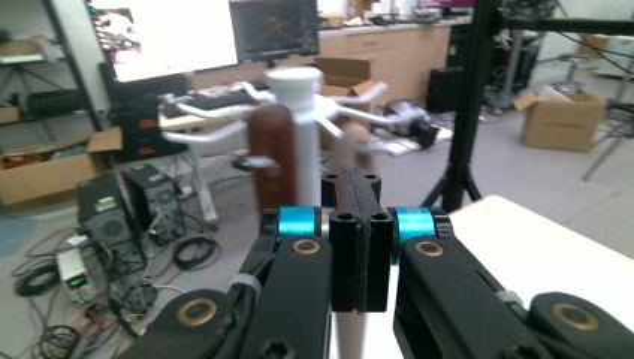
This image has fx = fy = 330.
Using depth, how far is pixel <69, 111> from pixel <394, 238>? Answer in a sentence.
Pixel <394, 238> lies at a distance from pixel <69, 111> of about 2.93 m.
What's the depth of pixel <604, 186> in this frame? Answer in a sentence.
Pixel <604, 186> sits 2.01 m from the camera.
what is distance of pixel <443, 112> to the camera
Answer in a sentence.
The distance between the lens and pixel <443, 112> is 3.29 m.
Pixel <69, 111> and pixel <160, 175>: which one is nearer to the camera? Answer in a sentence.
When pixel <69, 111> and pixel <160, 175> are compared by distance to the camera, the closer is pixel <160, 175>.
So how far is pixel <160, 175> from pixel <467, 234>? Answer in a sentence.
A straight line from pixel <160, 175> to pixel <467, 234> would be 1.47 m long.
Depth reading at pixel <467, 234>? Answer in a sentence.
The camera sees pixel <467, 234> at a depth of 0.71 m.
